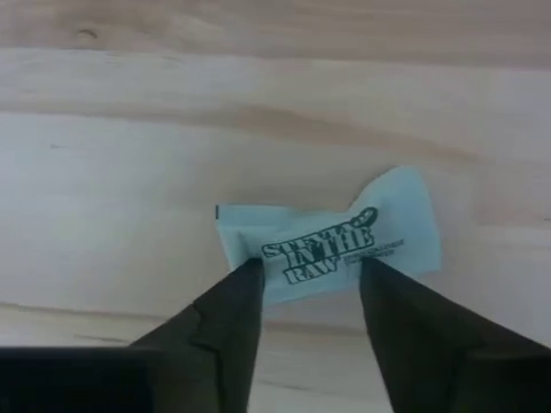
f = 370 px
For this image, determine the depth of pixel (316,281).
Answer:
Pixel (316,281) sits about 0.109 metres away.
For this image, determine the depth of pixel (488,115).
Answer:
Pixel (488,115) sits about 0.100 metres away.
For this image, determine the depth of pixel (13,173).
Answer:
Pixel (13,173) sits about 0.107 metres away.
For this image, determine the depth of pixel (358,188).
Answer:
Pixel (358,188) sits about 0.105 metres away.
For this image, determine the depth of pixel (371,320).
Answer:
Pixel (371,320) sits about 0.096 metres away.
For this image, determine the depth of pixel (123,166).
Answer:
Pixel (123,166) sits about 0.106 metres away.
